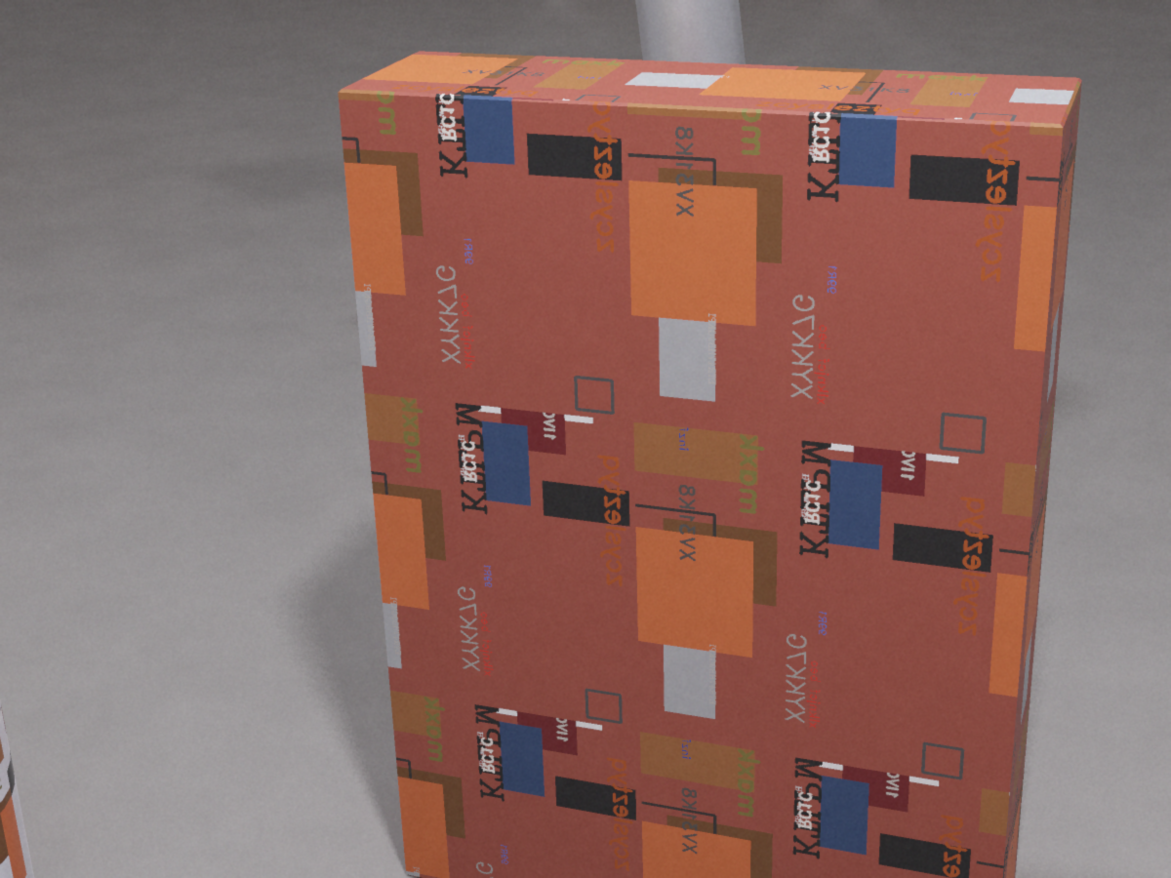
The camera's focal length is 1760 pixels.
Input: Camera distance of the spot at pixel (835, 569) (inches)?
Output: 20
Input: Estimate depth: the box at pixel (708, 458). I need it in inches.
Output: 20
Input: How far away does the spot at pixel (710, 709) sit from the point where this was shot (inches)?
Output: 21
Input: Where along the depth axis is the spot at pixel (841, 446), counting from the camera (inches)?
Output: 19
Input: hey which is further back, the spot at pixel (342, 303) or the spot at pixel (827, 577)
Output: spot at pixel (342, 303)
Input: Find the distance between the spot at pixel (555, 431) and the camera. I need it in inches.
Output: 21
